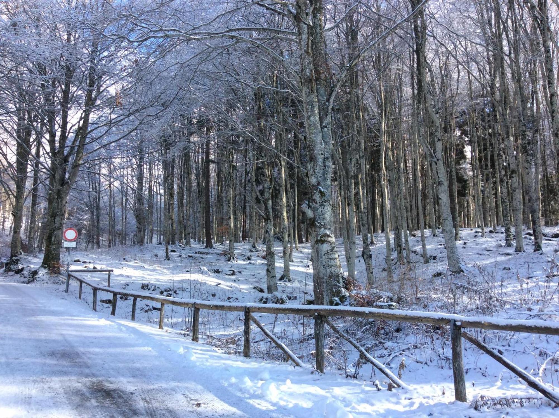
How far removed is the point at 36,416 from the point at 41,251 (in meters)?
42.4

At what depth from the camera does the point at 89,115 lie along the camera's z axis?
670 inches

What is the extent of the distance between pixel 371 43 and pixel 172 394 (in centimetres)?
780

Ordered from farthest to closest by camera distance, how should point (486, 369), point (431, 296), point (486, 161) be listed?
point (486, 161)
point (431, 296)
point (486, 369)

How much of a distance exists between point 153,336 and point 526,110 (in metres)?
19.0

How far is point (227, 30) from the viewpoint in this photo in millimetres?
7590

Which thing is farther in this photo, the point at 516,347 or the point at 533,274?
the point at 533,274

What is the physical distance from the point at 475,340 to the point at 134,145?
17682 millimetres

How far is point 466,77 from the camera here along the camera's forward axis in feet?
72.4

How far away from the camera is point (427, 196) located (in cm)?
3729

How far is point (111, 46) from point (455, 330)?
10156mm

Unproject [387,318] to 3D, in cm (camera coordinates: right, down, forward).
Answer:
(134, 136, 419)

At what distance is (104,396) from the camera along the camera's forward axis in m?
3.93

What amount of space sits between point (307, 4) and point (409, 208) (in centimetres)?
2418

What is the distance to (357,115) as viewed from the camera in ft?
54.6

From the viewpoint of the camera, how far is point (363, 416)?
3510 mm

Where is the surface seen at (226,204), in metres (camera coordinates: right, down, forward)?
(-4.91, -0.44, 31.55)

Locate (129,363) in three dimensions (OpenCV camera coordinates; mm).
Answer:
(-2314, 2370, 5222)

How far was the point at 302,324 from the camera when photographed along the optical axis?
24.3ft

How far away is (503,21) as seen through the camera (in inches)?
579

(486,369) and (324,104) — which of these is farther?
(324,104)

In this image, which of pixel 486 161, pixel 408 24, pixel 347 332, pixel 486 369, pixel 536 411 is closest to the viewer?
pixel 536 411

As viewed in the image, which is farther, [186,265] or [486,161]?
[486,161]
